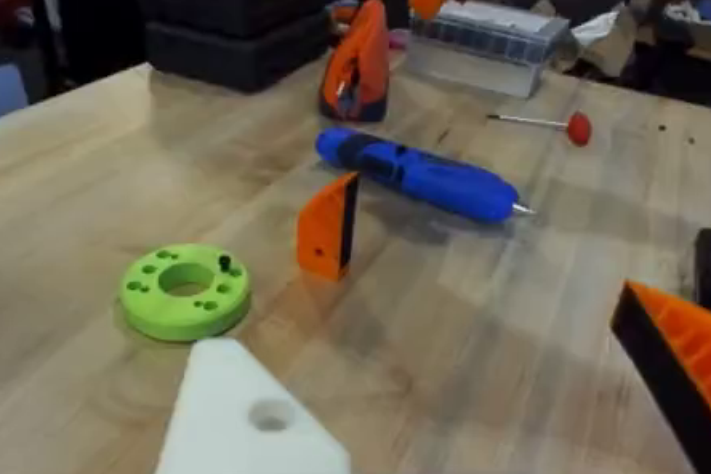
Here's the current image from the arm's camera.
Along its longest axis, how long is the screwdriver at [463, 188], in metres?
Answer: I'd put the screwdriver at [463, 188] at 0.220 metres.
